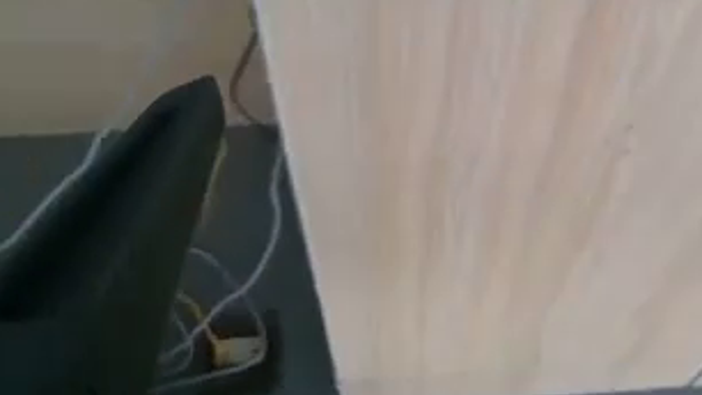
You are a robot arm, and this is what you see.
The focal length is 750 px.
Out of the spot at 602,279 and the spot at 40,361, which one is the farther away?
=> spot at 602,279
camera to the spot at 40,393 distance pls
(Unit: cm) Round it.
=> 7
What's the distance from my viewpoint to the spot at 113,99, in cm? Round it.
=> 117
At what distance from the camera does the spot at 324,368 appear, in cm? Round it.
=> 105
Roughly how far is the spot at 361,106 from the spot at 324,368 in the actual scene, in cm? Round it.
=> 66
Depth estimate for the spot at 361,106, please. (Unit: cm) Round it.
=> 45
How far back from the lens is the spot at 533,97, in cm? Round it.
=> 44
